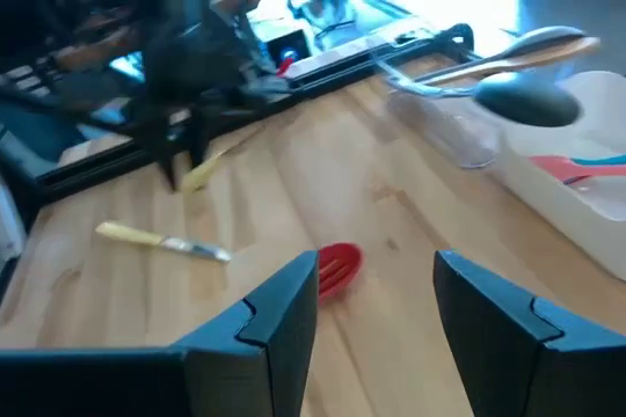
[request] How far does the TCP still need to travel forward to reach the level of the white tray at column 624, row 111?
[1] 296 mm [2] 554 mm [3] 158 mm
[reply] [1] 296 mm
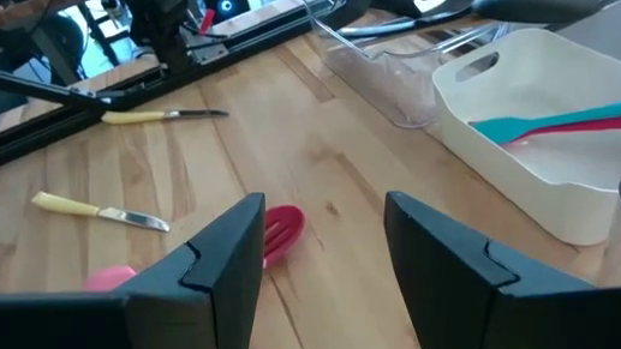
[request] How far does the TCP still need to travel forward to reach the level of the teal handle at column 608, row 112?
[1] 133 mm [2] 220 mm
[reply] [2] 220 mm
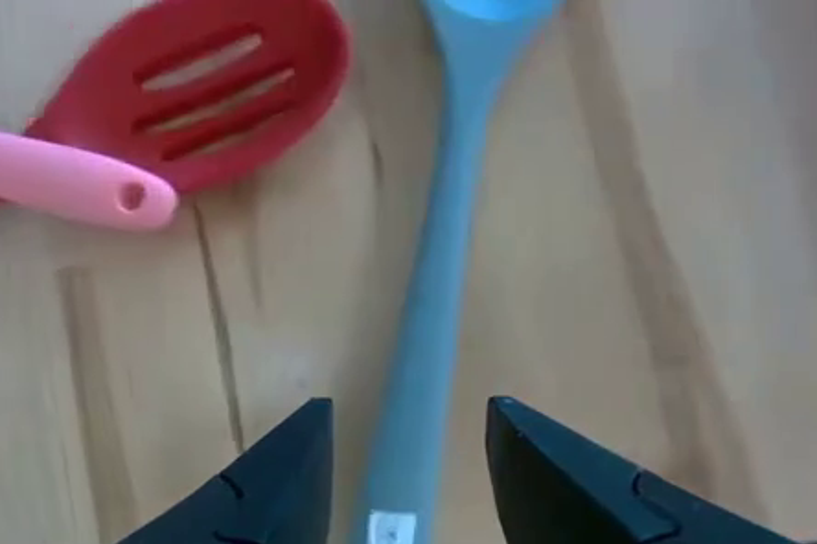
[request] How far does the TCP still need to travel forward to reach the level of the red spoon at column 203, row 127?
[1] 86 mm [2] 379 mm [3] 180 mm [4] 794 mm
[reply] [1] 86 mm
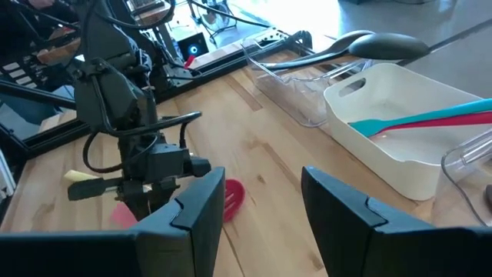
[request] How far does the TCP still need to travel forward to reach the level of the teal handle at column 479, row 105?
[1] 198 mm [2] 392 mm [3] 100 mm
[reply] [1] 198 mm
